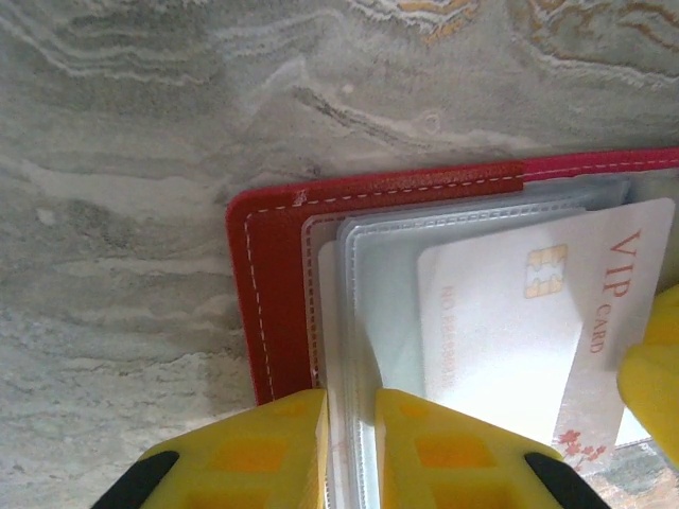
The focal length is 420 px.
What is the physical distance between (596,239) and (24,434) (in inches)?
4.85

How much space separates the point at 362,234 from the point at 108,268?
0.045 meters

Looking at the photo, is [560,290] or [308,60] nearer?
[308,60]

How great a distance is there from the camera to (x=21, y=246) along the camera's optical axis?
0.221ft

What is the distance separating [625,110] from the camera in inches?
3.39

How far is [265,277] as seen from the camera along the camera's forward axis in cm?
7.8

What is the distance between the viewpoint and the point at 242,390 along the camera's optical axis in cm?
9.3

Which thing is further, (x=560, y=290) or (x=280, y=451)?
(x=560, y=290)

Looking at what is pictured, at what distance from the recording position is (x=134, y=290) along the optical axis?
0.076m

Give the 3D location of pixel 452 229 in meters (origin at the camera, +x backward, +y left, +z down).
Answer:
(-0.080, -0.021, -0.005)

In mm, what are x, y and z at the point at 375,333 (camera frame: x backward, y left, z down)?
(-85, -6, 16)

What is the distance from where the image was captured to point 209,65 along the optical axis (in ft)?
0.206

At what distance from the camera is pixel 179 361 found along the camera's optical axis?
0.279 ft

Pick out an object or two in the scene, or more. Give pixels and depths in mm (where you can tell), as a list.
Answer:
- marble table (127, 159): 66 mm
- card holder (278, 286): 80 mm
- clear sleeves (387, 276)

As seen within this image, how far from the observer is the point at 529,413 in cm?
10.4

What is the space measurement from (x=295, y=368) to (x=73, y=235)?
0.048m

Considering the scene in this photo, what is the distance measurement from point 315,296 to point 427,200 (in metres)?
0.029
